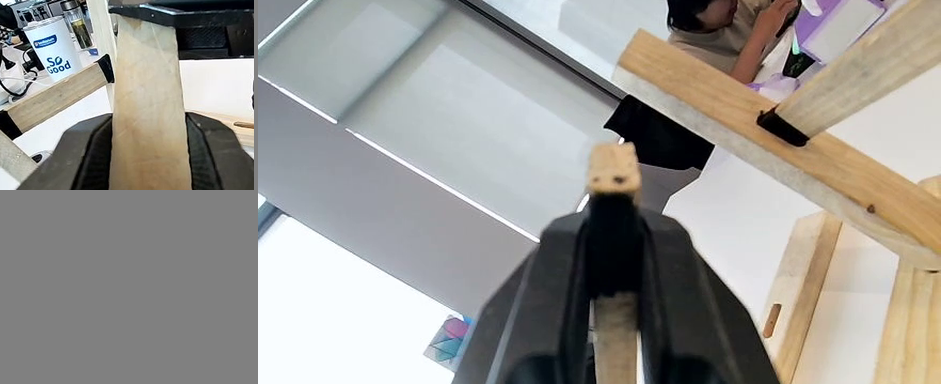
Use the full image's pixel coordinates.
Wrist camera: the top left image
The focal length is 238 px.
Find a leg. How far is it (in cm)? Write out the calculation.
Position in the image: (143, 78)
Edge pixels: (112, 138), (187, 141)
Apparent size = sqrt((187 - 112)**2 + (141 - 138)**2) = 75 px
Physical size ~ 2.7 cm
Distance from the camera = focal length * physical size / apparent size = 238 * 2.7 / 75 = 8.6 cm
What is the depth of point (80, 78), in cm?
23.0
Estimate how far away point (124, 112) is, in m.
0.090
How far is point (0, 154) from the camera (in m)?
0.184
